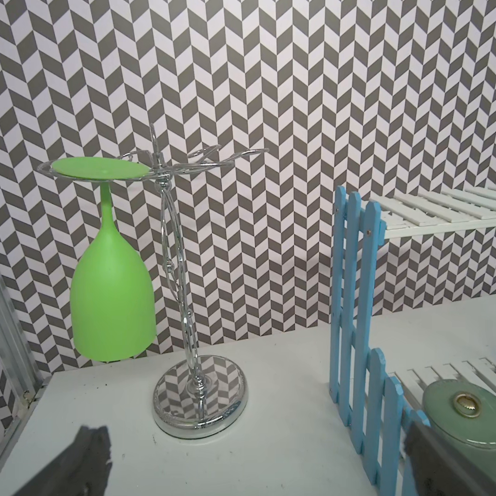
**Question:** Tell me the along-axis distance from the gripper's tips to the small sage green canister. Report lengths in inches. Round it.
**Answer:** Only counting the approach direction, the small sage green canister is forward of the fingertip plane by 6 inches.

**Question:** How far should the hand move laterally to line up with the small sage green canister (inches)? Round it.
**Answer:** The lateral shift required before the jaws line up with the small sage green canister is 9 inches to the right.

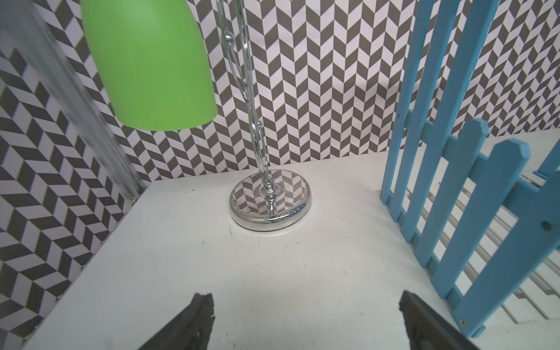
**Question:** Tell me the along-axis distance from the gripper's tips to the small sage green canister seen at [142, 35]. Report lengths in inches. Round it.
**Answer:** Only counting the approach direction, the small sage green canister is forward of the fingertip plane by 4 inches.

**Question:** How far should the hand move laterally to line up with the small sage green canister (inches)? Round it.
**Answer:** The lateral shift required before the jaws line up with the small sage green canister is 4 inches to the left.

